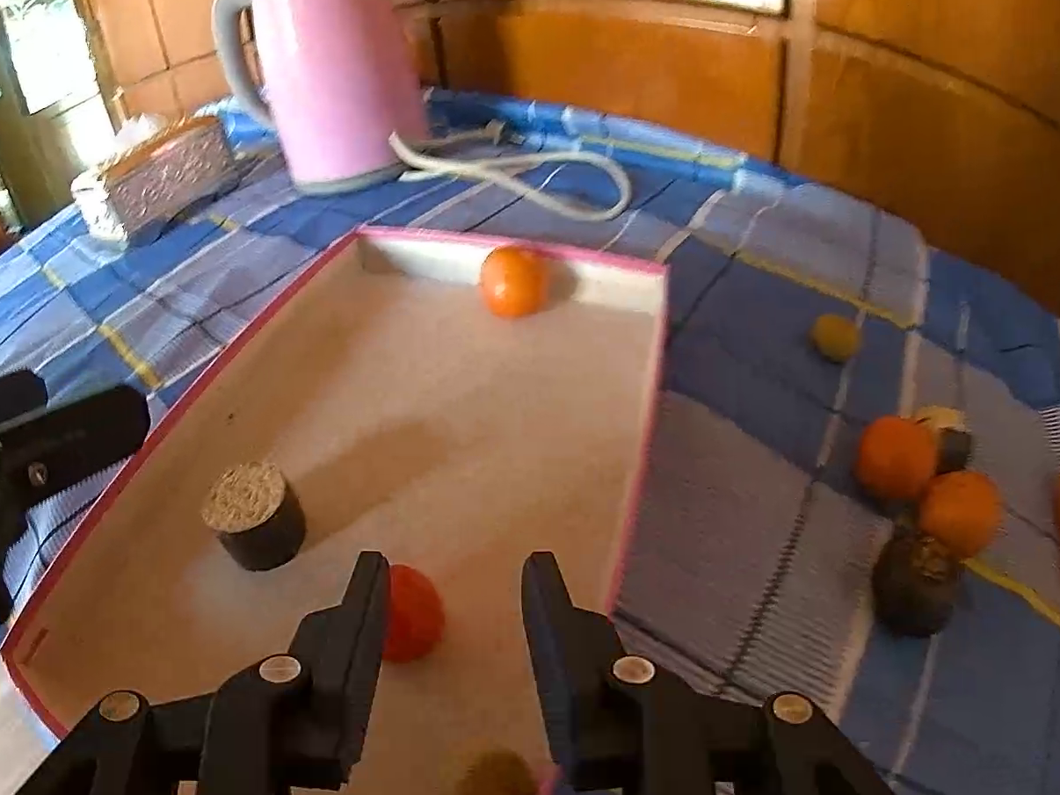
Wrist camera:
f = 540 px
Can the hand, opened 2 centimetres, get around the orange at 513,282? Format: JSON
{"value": false}
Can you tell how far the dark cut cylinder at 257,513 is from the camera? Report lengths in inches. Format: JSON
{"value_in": 7.0}
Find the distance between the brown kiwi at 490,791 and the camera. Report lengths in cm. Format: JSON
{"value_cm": 11.4}
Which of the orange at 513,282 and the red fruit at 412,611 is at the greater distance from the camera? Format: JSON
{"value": "orange"}
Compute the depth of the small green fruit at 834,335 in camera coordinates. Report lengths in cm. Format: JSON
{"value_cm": 24.1}
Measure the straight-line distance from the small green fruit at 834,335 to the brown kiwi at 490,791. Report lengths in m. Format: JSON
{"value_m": 0.276}
